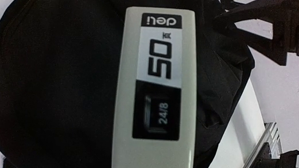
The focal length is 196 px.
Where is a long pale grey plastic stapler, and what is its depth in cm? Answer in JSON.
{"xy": [153, 135], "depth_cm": 6.1}
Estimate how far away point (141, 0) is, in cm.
20.1
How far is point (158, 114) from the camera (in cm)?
6.2
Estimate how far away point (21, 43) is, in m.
0.166
